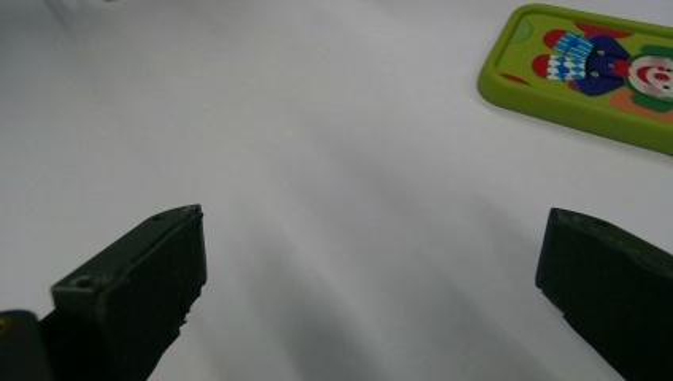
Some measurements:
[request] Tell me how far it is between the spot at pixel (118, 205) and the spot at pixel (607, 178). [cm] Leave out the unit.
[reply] 21.1
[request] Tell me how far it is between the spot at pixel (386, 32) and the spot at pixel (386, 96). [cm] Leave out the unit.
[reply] 5.6
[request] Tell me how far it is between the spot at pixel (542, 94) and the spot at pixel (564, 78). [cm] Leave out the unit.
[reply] 1.7
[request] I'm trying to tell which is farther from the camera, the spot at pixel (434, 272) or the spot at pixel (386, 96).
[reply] spot at pixel (386, 96)
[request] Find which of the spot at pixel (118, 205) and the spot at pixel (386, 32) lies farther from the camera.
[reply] spot at pixel (386, 32)
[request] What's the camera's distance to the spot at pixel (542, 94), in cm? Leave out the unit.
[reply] 15.4
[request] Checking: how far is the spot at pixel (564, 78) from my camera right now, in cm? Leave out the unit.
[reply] 15.9
